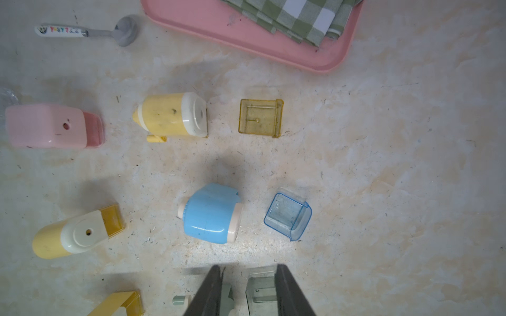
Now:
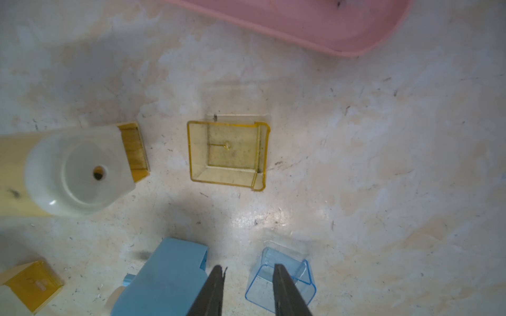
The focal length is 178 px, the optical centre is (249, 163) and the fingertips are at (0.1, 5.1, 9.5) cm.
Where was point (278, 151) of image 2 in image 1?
[287, 124]
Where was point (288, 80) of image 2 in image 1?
[292, 85]
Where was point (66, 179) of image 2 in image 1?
[194, 110]
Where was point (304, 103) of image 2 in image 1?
[301, 97]
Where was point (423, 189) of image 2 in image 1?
[374, 149]
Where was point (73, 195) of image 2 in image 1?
[195, 120]
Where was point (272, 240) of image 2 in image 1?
[282, 187]
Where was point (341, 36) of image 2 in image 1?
[318, 64]
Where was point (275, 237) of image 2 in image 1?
[284, 185]
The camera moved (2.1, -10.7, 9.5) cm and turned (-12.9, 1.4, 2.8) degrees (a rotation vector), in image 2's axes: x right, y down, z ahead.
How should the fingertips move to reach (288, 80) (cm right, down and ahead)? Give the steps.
In image 1: (292, 85)
Lens distortion: small, but non-square pixels can throw off triangulation
Depth ≈ 13.9 cm
Right of the camera ≈ 3.0 cm
Down from the camera ≈ -6.1 cm
From the fingertips = (right, down, depth) − fingertips = (3.0, -6.1, 13.9) − (0.1, 5.1, 9.5) = (2.9, -11.2, 4.4) cm
Would the fingertips close on that exact spot? no
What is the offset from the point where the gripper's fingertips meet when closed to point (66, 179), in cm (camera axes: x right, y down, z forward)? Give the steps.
In image 1: (194, 110)
Lens distortion: small
Corrected for the turn = (194, 110) rotated by (12.9, -1.4, -2.8) degrees = (180, 65)
Parallax in x = 180 − 66 = 114 px
Pixels from centre = 180 − 249 = -69 px
Depth = (focal length × move right − pixels from centre × move ahead) / parallax = (178 × 2.1 − (-69) × 9.5) / 114 = (373.8 − (-655.5)) / 114 = 1029.3 / 114 = 9.0 cm
Right of the camera ≈ -9.4 cm
Down from the camera ≈ 0.7 cm
From the fingertips = (right, down, depth) − fingertips = (-9.4, 0.7, 9.0) − (0.1, 5.1, 9.5) = (-9.5, -4.4, -0.5) cm
Would the fingertips close on that exact spot? no
